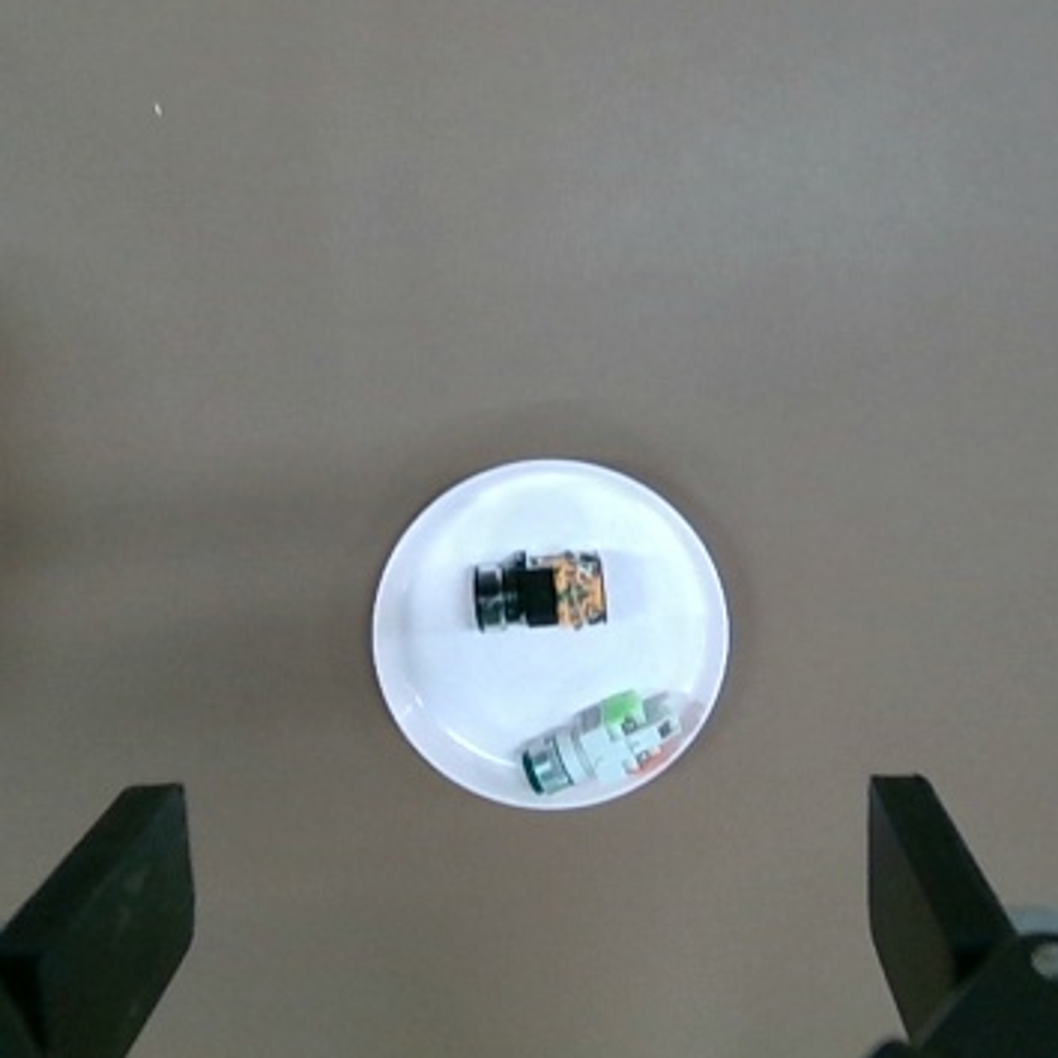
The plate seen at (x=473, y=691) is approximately 7.3in in width.
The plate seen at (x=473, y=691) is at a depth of 24.3in.
